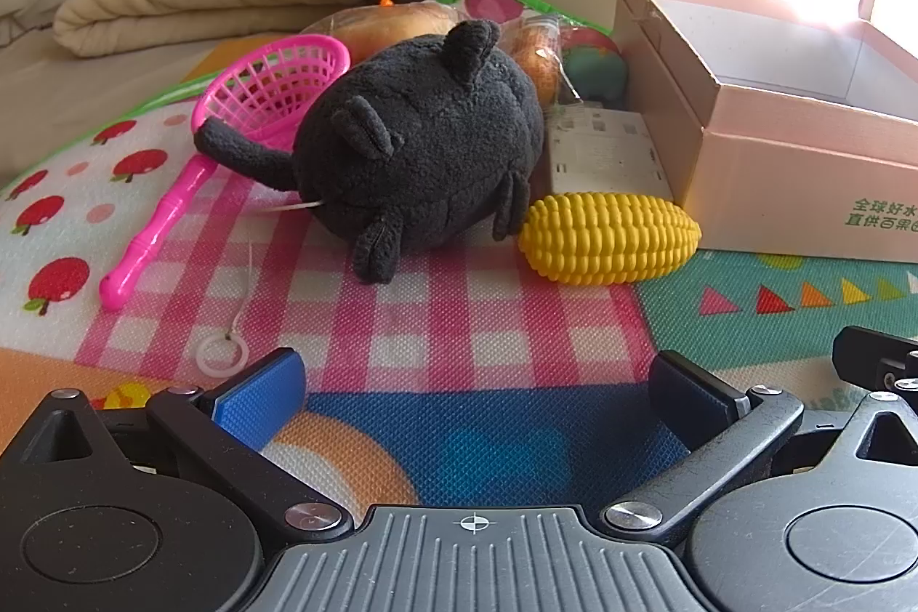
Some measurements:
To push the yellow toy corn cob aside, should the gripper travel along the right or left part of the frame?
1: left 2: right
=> 2: right
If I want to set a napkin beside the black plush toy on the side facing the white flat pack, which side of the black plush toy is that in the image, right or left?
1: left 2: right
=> 2: right
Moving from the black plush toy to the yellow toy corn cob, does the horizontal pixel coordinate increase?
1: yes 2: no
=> 1: yes
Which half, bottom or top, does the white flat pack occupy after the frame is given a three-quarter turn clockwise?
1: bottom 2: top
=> 2: top
